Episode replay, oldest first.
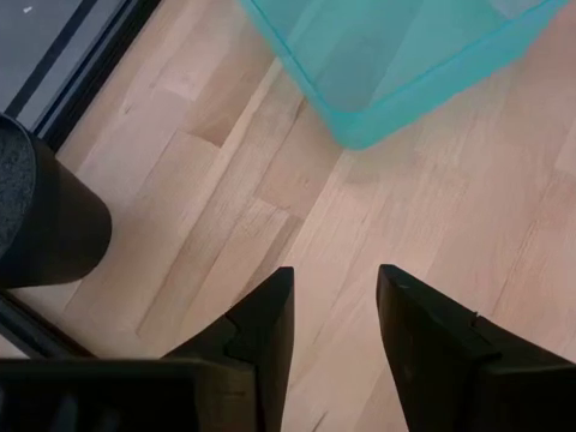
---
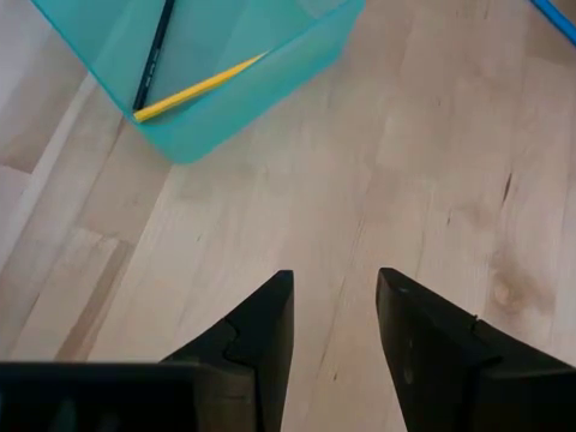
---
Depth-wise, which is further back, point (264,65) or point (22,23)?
point (22,23)
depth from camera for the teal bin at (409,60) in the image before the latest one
31.6 centimetres
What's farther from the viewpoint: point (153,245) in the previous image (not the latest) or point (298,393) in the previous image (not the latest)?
point (153,245) in the previous image (not the latest)
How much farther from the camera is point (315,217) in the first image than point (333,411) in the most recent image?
5.4 centimetres
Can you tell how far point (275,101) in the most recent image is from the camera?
30.1 centimetres
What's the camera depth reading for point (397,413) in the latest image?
24.0 centimetres
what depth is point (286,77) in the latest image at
27.8 centimetres
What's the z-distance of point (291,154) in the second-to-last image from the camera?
31.3 centimetres
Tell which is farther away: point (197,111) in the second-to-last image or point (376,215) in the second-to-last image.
point (197,111) in the second-to-last image
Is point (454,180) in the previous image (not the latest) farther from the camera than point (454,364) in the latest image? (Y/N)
Y
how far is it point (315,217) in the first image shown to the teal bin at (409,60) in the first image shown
15.2 centimetres
